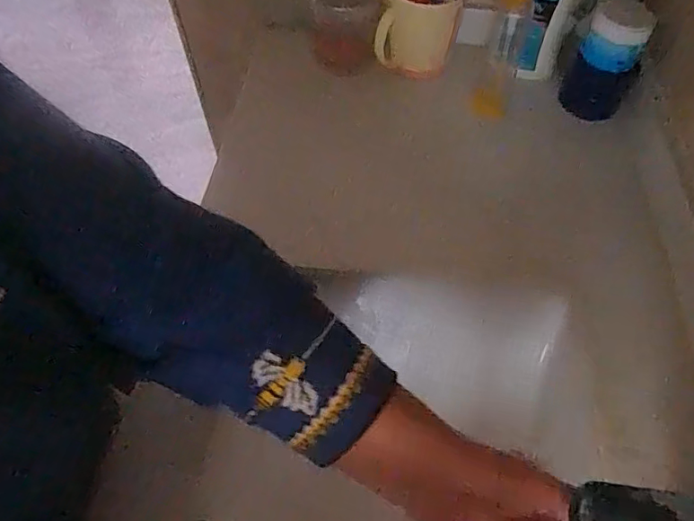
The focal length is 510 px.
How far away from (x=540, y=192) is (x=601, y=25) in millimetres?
211

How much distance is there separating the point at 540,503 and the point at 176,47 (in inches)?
28.46

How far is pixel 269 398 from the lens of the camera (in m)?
0.305

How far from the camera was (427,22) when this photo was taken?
54.5 cm

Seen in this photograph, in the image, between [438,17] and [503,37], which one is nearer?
[438,17]

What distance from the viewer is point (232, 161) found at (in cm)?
86.4

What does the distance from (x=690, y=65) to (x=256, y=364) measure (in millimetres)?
513

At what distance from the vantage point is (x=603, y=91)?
0.552 m

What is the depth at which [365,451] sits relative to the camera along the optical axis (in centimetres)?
31.2

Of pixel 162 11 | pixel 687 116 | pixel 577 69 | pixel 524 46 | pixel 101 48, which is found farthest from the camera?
pixel 101 48

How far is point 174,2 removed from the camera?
26.98 inches

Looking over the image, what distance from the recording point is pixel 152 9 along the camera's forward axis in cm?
71.1

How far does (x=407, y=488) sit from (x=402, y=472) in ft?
0.036

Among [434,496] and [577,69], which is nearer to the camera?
[434,496]

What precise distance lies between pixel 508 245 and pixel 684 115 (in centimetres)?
27.5

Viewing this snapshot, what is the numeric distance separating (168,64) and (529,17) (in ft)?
1.681

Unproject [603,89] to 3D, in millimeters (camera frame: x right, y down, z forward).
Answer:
(292, -194, 552)

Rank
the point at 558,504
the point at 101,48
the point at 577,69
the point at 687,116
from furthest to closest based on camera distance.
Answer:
the point at 101,48
the point at 577,69
the point at 687,116
the point at 558,504

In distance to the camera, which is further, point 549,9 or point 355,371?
point 549,9

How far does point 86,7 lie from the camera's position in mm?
762

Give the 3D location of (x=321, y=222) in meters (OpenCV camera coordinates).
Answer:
(-0.039, -0.065, 0.865)

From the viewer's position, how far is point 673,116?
51.3cm

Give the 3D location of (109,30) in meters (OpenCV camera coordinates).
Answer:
(-0.343, -0.337, 0.763)
